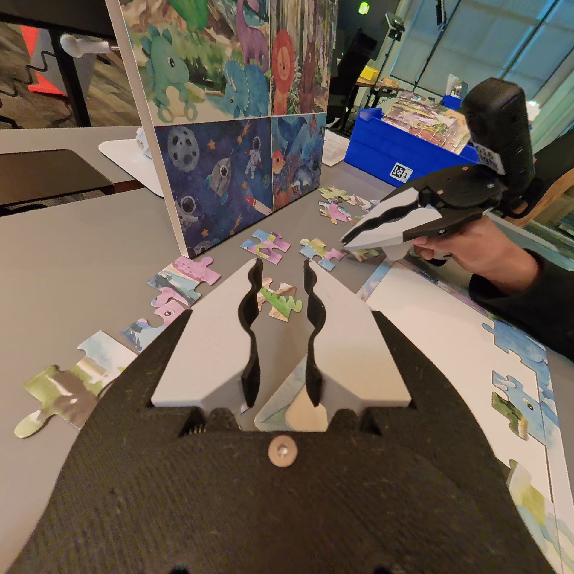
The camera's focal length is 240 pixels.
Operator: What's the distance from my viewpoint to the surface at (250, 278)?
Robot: 11.9 cm
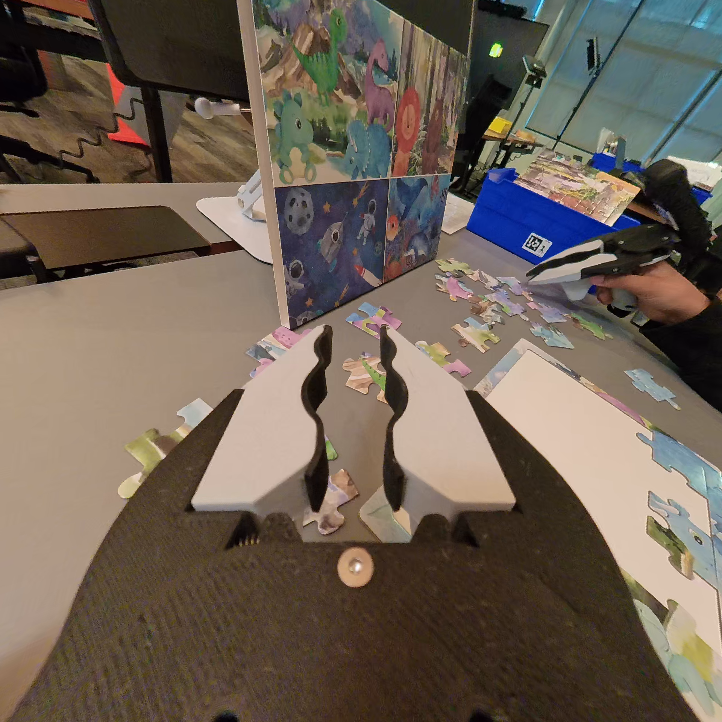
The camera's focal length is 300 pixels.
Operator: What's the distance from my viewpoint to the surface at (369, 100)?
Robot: 24.5 cm
